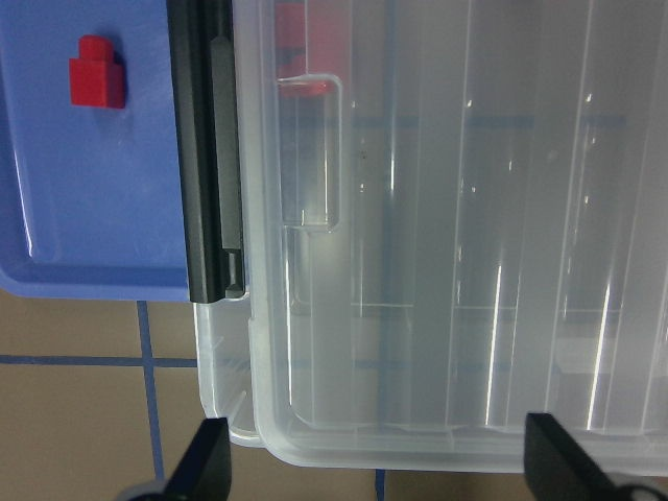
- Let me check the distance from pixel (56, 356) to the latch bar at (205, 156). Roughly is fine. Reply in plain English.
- My estimate is 36 centimetres.
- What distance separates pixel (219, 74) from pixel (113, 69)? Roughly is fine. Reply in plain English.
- approx 20 centimetres
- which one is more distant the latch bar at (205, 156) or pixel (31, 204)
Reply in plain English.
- Pixel (31, 204), I'd say.
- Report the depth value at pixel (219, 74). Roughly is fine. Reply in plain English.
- I'd say 26 centimetres.
